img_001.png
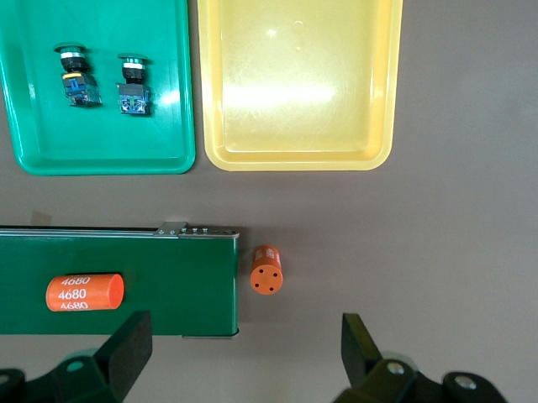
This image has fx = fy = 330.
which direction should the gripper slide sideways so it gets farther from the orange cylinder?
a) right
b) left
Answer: a
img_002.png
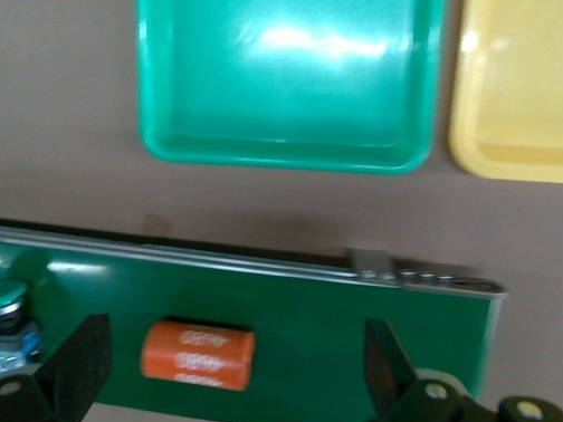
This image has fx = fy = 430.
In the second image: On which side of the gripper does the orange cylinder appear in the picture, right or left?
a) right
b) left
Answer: b
